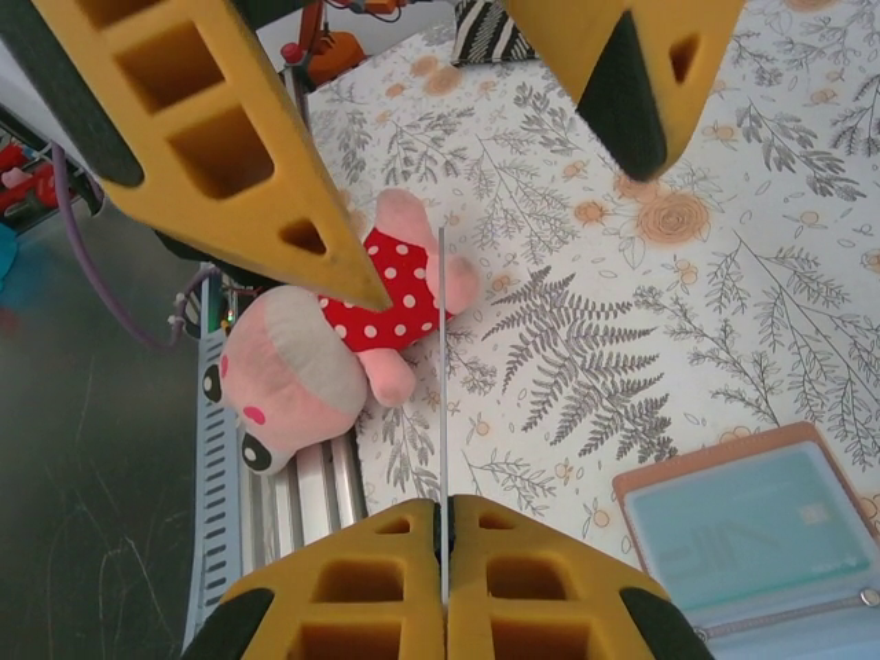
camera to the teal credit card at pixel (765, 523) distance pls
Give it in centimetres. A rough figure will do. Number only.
26
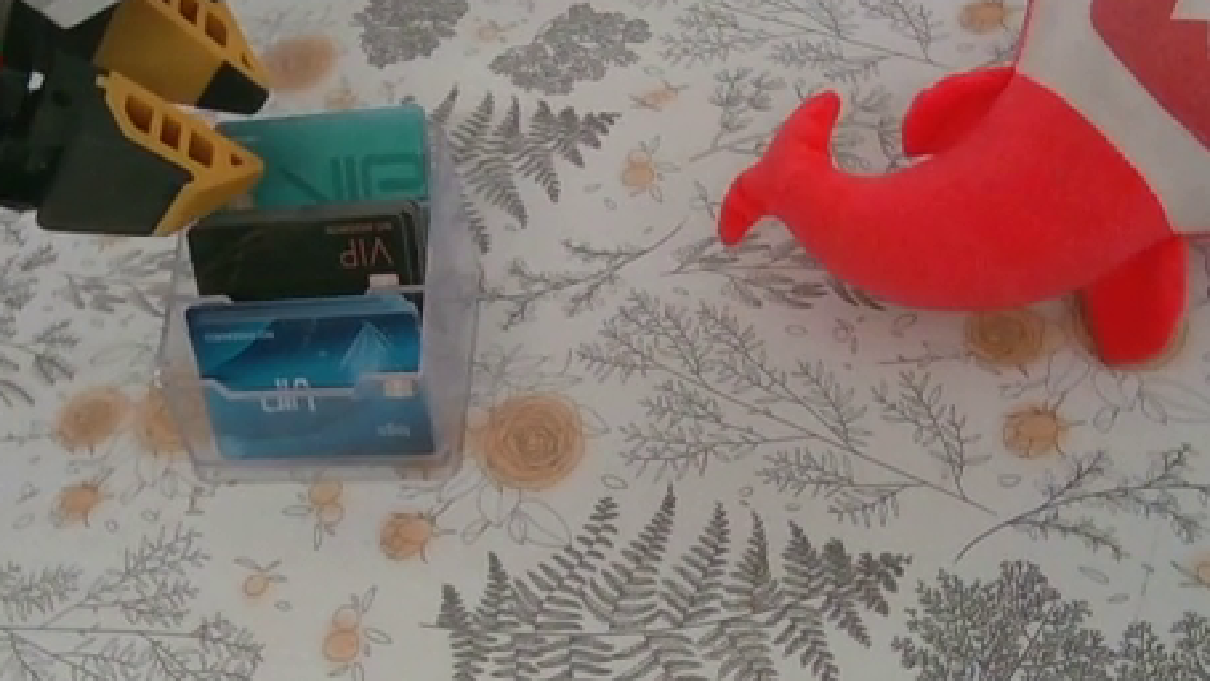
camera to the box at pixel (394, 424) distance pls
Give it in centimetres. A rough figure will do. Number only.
38
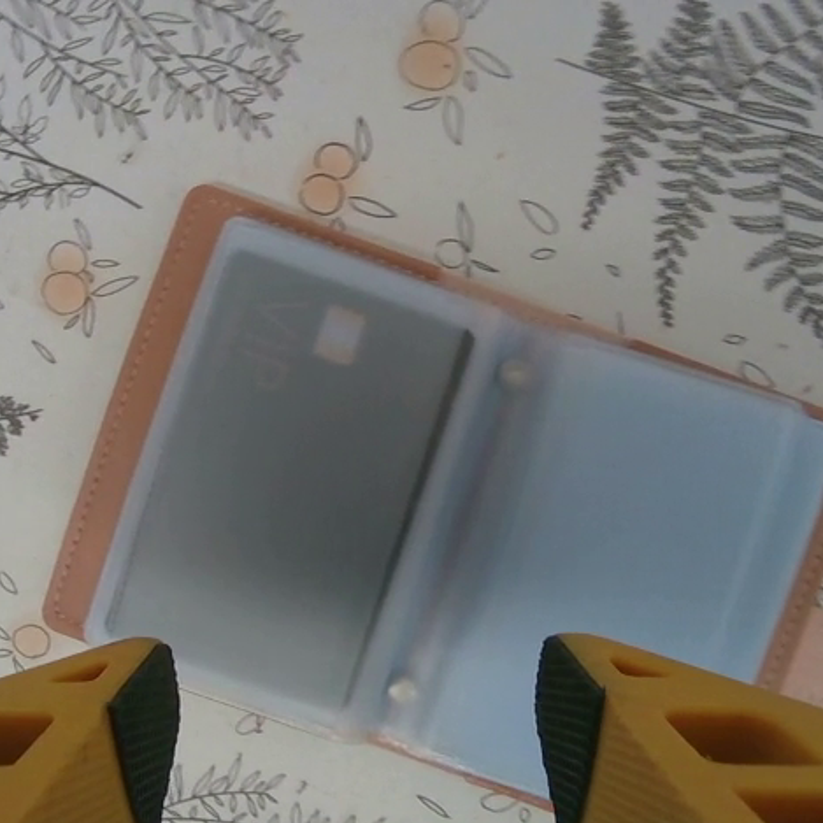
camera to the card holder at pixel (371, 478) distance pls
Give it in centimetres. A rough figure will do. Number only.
15
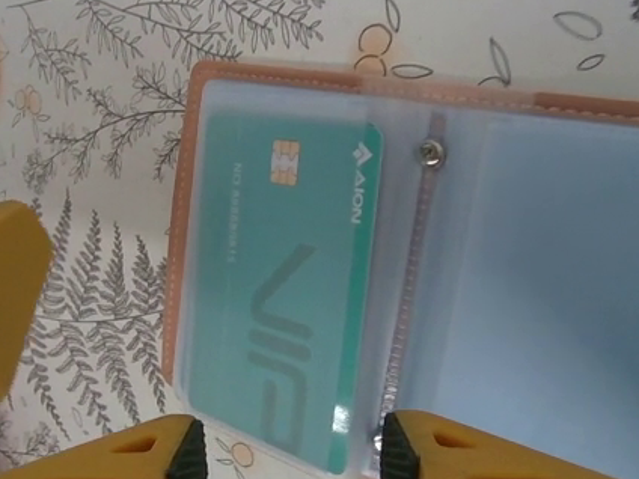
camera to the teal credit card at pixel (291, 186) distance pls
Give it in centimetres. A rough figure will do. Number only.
15
